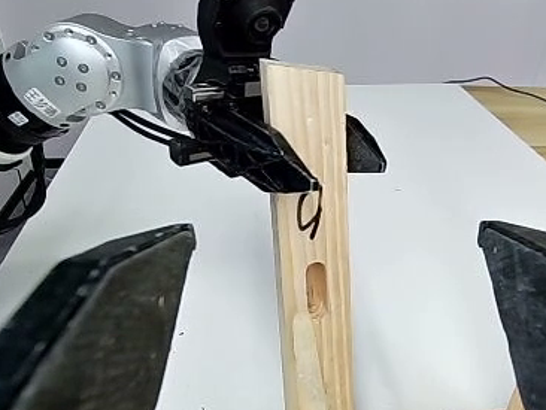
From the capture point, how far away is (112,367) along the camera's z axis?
0.069 m

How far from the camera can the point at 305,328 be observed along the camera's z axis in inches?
8.94

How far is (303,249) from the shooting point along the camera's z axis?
0.728 feet

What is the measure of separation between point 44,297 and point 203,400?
0.300 metres

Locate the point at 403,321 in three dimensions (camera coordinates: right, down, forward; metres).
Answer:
(0.118, 0.105, 0.394)

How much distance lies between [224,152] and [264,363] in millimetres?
205

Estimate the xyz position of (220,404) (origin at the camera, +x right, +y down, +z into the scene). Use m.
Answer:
(-0.038, 0.146, 0.333)

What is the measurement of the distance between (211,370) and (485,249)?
0.305 metres

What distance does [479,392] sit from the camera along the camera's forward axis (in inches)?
12.93

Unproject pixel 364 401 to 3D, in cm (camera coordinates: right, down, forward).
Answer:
(6.9, 14.8, 32.8)

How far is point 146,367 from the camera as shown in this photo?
0.079 meters

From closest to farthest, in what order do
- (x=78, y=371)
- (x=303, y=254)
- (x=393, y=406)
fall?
(x=78, y=371), (x=303, y=254), (x=393, y=406)

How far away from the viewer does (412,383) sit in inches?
13.33

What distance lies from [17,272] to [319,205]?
36.9 cm

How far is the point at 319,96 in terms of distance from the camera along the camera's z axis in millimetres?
209

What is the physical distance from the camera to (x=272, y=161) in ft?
0.667

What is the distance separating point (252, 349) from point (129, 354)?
0.317m

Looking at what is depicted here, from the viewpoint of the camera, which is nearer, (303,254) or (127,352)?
(127,352)

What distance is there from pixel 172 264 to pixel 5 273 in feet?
1.459

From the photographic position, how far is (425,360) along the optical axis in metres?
0.358

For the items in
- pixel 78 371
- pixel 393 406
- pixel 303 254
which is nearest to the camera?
pixel 78 371

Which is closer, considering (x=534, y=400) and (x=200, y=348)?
(x=534, y=400)
